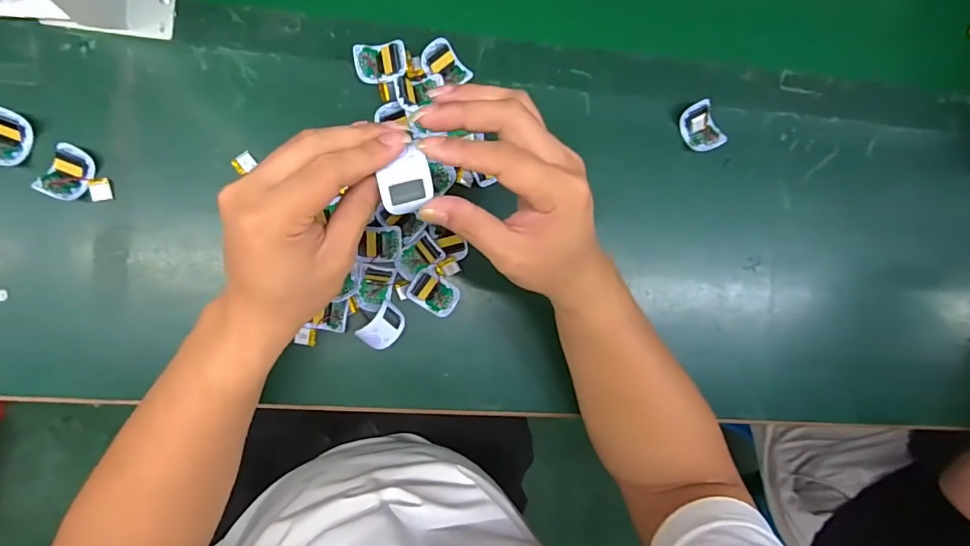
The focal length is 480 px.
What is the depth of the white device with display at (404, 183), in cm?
27.7
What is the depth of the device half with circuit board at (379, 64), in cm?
40.6
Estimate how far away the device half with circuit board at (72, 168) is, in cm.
38.2
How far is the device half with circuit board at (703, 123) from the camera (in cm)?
44.4
